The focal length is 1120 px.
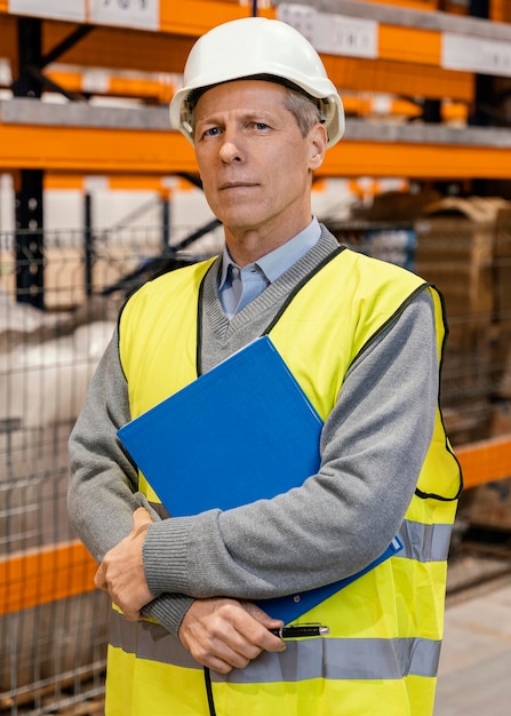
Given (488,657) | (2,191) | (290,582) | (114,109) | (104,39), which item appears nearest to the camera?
(290,582)

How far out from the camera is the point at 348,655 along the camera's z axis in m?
1.82

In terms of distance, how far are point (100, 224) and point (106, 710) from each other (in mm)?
13865

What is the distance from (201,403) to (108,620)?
2212 millimetres

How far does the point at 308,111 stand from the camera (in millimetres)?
1919

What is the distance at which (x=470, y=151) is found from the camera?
4578 millimetres

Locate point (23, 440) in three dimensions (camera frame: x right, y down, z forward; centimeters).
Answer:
(-73, 26, 356)

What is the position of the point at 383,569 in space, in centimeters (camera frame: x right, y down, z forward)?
(21, 35, 185)

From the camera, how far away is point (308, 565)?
1701 millimetres

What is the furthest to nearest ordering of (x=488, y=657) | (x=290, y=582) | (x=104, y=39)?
1. (x=104, y=39)
2. (x=488, y=657)
3. (x=290, y=582)

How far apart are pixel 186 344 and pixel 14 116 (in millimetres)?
1407

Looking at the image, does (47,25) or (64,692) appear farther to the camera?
(47,25)

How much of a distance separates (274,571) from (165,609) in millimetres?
208

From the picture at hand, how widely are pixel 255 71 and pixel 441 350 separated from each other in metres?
0.59

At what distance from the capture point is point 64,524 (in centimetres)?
359

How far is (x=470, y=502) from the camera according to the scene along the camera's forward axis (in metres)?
5.46

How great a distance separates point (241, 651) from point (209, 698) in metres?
0.14

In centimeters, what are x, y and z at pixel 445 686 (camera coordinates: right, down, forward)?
(68, 117, 402)

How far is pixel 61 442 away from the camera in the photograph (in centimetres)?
363

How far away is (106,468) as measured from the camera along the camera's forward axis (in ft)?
6.54

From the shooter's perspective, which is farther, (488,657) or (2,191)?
(2,191)

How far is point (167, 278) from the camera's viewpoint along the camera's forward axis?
2.15 metres

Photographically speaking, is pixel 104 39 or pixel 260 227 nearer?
pixel 260 227
